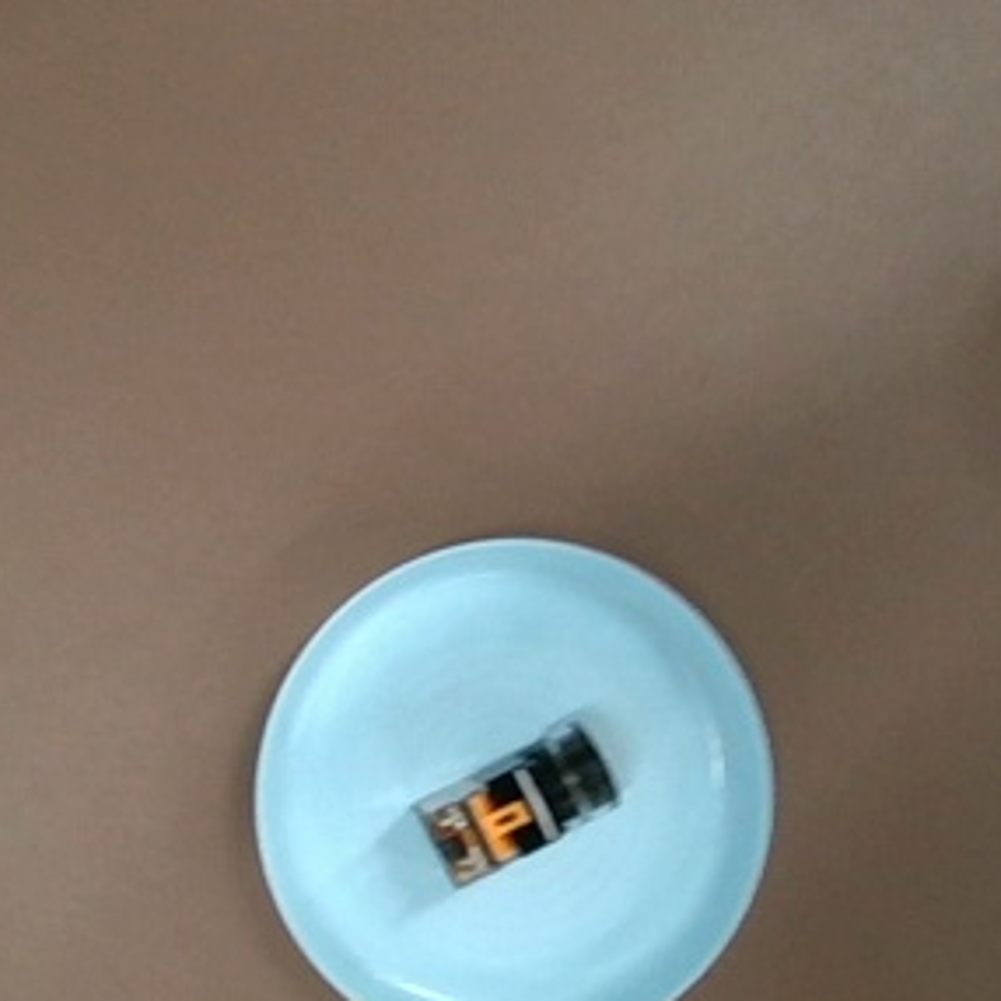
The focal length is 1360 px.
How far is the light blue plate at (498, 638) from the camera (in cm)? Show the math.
True span ≈ 18.7 cm
Opposite edges: (257, 798), (771, 798)
Apparent span = 771 - 257 = 514 px
Distance = focal length * true span / apparent span = 1360 * 18.7 / 514 = 49.5 cm
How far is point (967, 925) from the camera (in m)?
0.514
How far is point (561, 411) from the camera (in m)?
0.508
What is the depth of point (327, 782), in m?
0.495
